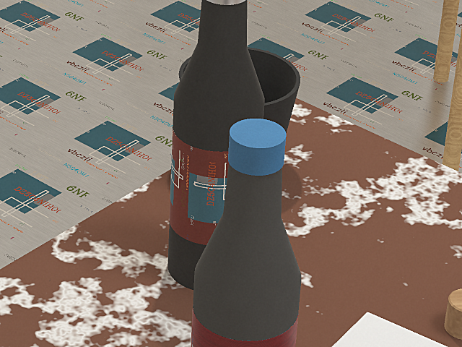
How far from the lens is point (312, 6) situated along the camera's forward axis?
3210mm

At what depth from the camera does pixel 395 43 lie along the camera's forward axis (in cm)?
309.6

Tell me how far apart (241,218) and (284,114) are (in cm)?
33.3

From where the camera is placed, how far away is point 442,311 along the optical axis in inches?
44.05

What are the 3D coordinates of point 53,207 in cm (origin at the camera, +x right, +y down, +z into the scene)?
(-28.2, 5.4, 257.8)

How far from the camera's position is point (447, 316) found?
43.08 inches

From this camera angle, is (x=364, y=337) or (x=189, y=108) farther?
(x=189, y=108)

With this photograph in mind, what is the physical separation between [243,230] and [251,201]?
0.064ft

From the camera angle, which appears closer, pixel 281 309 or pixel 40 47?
pixel 281 309

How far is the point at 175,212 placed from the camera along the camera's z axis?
1106mm

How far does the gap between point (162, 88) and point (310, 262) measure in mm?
1773

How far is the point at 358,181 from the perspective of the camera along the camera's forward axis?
1251mm

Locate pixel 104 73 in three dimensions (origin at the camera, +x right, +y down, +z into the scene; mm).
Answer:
(-229, -181, 2945)

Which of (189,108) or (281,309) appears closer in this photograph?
(281,309)

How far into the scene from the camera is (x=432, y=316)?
111.4 cm

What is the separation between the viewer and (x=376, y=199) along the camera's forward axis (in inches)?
48.51

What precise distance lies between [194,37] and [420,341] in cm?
214.5
